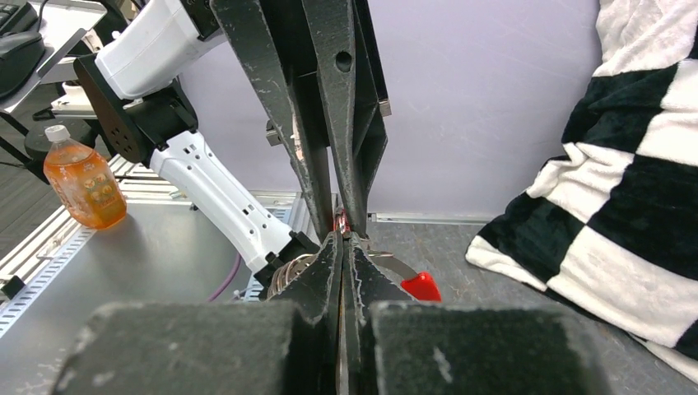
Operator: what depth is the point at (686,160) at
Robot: 43.9 centimetres
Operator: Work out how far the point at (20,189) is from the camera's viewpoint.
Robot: 216.8 centimetres
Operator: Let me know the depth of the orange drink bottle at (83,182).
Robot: 63.0 centimetres
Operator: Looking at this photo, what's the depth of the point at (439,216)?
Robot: 75.3 centimetres
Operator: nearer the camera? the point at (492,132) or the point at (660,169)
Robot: The point at (660,169)
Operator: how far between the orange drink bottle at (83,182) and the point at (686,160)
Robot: 91.3 centimetres
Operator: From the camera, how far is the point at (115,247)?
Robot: 66.4 centimetres
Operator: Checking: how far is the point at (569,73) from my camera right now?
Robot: 60.9 centimetres
